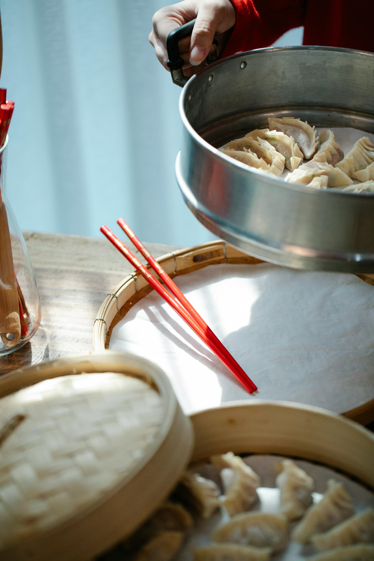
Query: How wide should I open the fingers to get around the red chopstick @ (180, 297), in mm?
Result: 7 millimeters
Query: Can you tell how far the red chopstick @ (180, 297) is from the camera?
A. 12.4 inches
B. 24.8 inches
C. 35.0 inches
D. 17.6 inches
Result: B. 24.8 inches
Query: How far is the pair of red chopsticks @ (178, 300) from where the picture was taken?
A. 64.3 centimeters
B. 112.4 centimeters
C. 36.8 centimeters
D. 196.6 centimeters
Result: A. 64.3 centimeters
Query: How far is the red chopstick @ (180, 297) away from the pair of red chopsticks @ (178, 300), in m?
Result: 0.013 meters
